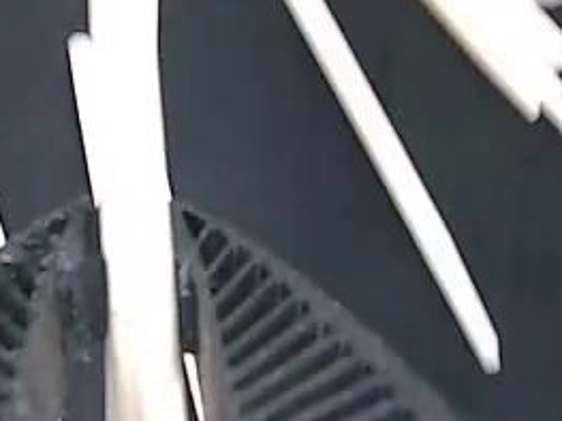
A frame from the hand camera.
farther from camera: the surface at x=323, y=321 or the surface at x=533, y=323? Answer: The surface at x=533, y=323
farther from camera: the surface at x=400, y=274 or the surface at x=58, y=261? Answer: The surface at x=400, y=274
What's the as-the-crow-flies distance from the surface at x=257, y=112 to the surface at x=533, y=323 (meters)? Answer: 0.080m
What's the depth to the surface at x=398, y=221 (meters)? Answer: 0.218m
